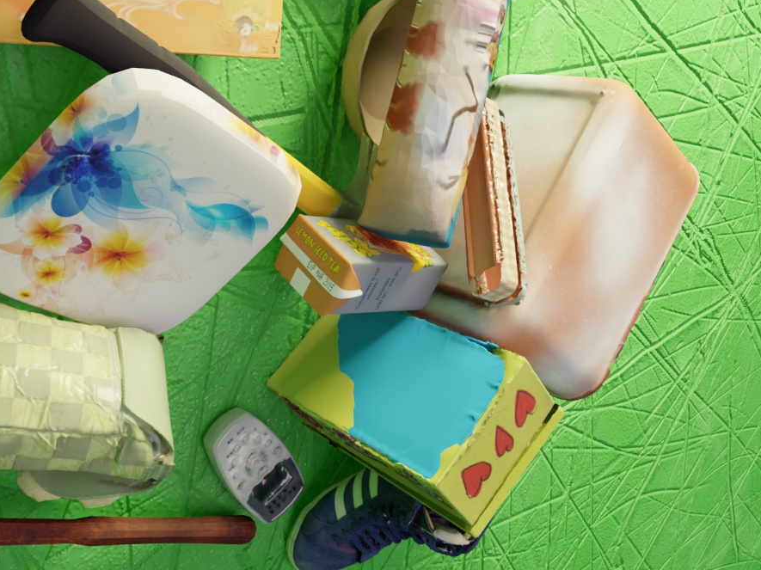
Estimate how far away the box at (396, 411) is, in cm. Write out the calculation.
Endpoints: (313, 323), (527, 467)
Actual size ≈ 20.9 cm
Apparent size = √((527 - 313)² + (467 - 323)²) = 258 px
Focal length ≈ 790 px
Depth = focal length × actual size / apparent size = 790 × 20.9 / 258 = 64.0 cm
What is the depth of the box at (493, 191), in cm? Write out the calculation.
Endpoints: (487, 99), (503, 304)
Actual size ≈ 16.6 cm
Apparent size = √((503 - 487)² + (304 - 99)²) = 206 px
Depth = focal length × actual size / apparent size = 790 × 16.6 / 206 = 63.7 cm
